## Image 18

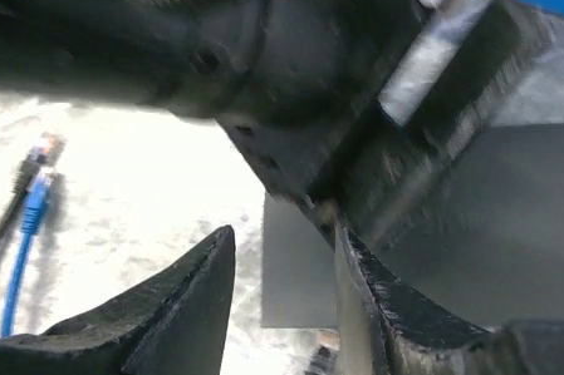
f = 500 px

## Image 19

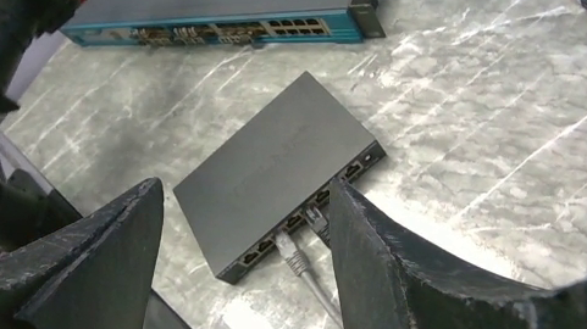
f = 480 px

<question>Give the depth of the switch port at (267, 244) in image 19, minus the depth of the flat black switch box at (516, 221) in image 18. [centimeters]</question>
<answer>12.6cm</answer>
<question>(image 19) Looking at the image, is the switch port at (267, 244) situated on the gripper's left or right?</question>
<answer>right</answer>
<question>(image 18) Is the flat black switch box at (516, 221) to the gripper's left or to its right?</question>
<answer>right</answer>
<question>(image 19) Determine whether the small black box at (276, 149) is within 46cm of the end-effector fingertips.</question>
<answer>yes</answer>
